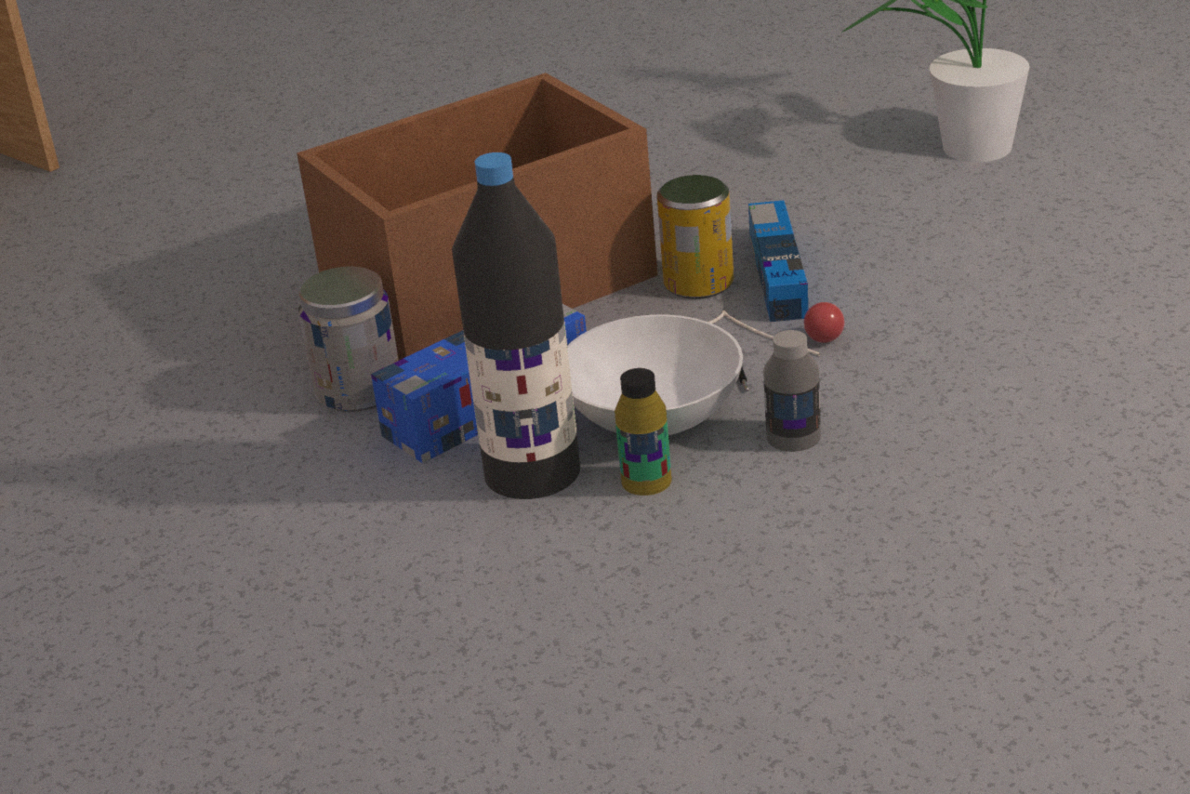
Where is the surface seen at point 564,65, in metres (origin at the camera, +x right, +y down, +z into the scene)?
(-0.040, -0.442, 2.537)

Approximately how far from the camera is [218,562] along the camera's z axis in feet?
5.420

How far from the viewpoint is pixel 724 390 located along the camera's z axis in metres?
1.716

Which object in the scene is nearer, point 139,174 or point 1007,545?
point 1007,545

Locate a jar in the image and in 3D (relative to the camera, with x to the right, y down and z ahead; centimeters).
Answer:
(346, 335), at (-23.4, -5.8, 179.1)

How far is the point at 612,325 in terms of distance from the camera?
6.001 ft

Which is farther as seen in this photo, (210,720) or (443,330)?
(443,330)

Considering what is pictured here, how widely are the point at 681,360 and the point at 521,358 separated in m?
0.259

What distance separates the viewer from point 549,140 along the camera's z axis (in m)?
2.102

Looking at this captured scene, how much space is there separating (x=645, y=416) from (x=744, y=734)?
13.16 inches

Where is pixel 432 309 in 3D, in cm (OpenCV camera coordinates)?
(-16.1, -8.7, 188.2)

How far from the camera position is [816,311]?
1.854 metres

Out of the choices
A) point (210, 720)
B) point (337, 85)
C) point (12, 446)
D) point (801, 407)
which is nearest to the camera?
point (210, 720)

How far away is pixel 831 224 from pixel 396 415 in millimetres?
589

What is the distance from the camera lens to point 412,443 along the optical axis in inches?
69.08

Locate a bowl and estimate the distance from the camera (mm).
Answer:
[663,350], 1836 mm

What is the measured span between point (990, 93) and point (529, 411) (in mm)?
775

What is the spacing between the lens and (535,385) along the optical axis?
163.2 cm

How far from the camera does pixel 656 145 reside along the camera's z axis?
7.541 ft
